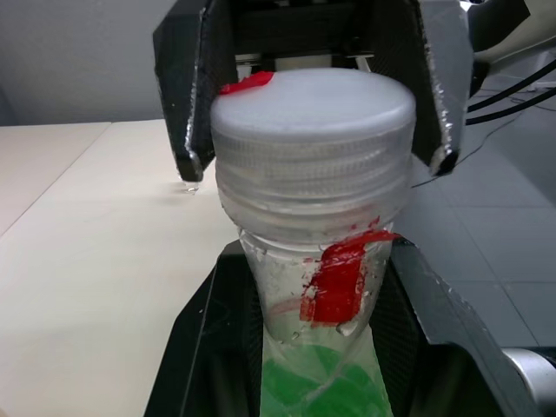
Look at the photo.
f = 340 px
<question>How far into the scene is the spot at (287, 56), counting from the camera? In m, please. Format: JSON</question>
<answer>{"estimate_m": 0.110}</answer>
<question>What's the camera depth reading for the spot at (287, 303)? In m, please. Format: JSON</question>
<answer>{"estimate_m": 0.066}</answer>
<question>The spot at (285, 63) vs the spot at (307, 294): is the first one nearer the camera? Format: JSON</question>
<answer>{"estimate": false}</answer>
